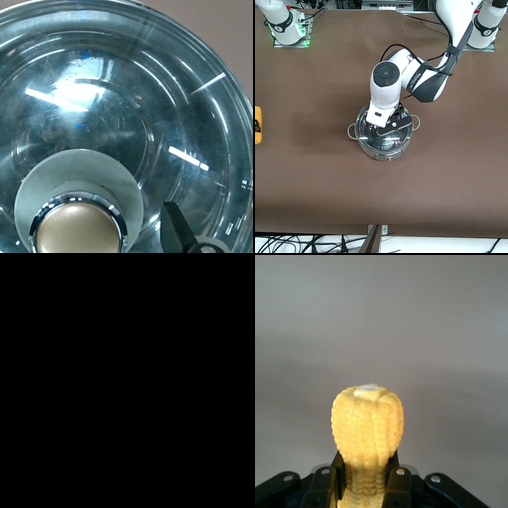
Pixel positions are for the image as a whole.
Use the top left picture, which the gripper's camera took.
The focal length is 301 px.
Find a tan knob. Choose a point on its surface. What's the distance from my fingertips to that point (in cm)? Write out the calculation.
Where the fingertips would meet: pixel (75, 209), depth ≈ 16.4 cm
Tan knob: pixel (79, 240), depth ≈ 13.2 cm
Forward = object depth - fingertip depth = 13.2 - 16.4 = -3.2 cm
Right of the fingertips ≈ 0.4 cm
Down from the fingertips ≈ 0.2 cm
Total distance = √(forward² + right² + down²) = √((-3.2)² + 0.4² + 0.2²) = 3.2 cm
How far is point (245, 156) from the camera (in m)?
0.182
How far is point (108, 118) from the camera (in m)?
0.197
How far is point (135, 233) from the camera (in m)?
0.156
